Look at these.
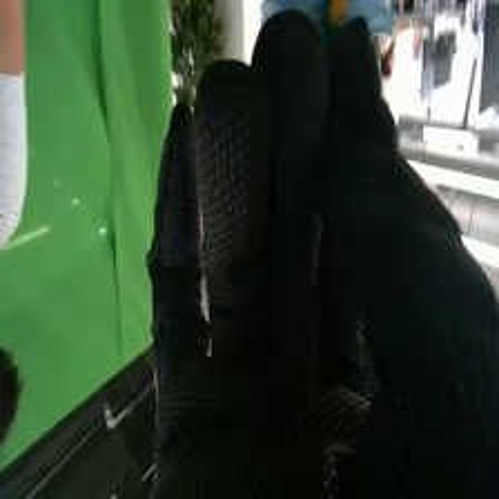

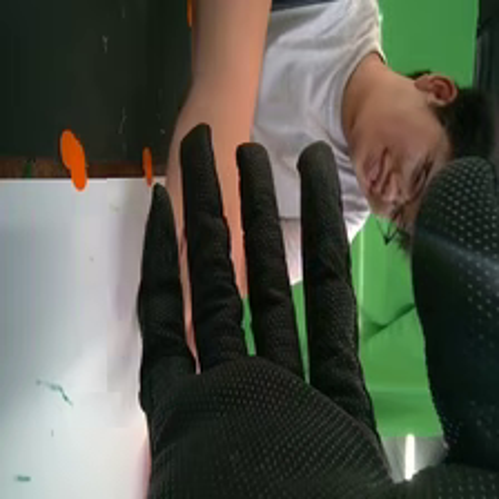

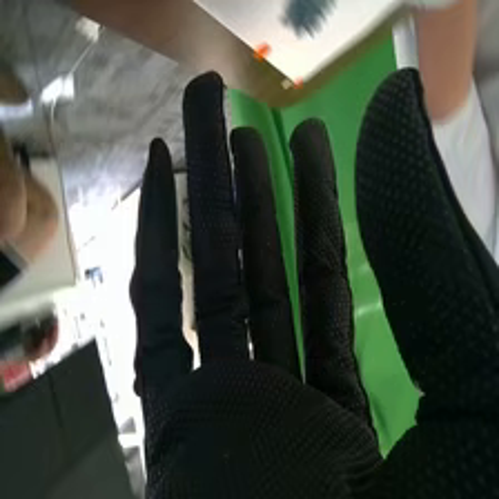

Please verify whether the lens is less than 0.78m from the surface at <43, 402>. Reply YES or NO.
YES

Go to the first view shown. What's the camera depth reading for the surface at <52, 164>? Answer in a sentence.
Its depth is about 1.09m.

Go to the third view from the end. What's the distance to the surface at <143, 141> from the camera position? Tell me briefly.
About 1.36m from the camera.

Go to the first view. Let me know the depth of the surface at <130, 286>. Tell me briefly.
Somewhere near 1.49m.

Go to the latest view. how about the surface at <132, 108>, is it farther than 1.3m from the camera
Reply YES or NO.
YES

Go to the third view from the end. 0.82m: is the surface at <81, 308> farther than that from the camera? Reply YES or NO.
YES

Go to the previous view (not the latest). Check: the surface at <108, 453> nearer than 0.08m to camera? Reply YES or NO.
NO

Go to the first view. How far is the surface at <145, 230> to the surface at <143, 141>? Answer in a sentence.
It's about 0.30m.

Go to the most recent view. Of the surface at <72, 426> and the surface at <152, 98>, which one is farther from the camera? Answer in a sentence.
The surface at <152, 98> is further away.

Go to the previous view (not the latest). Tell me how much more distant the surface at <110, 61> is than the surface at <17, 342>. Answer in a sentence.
It's 0.07m farther away.

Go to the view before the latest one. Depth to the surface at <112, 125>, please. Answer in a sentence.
Its depth is about 0.19m.

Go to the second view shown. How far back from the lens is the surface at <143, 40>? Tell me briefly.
0.23m from the camera.

